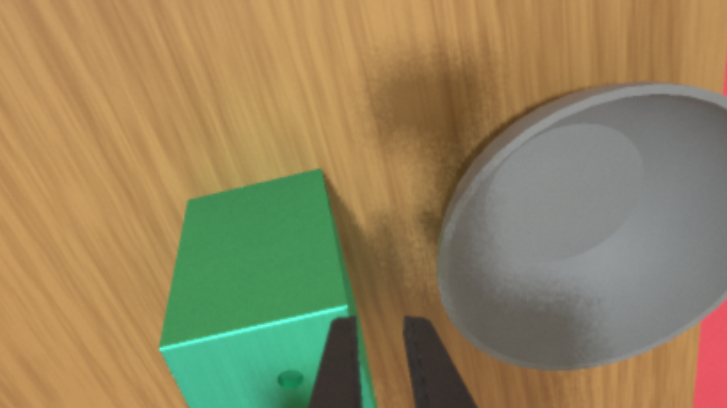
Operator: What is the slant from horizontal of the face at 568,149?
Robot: ~0°
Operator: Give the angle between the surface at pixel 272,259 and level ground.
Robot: ~90°
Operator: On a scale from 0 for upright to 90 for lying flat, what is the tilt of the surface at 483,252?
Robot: ~52°
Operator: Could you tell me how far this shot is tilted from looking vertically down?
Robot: ~33°
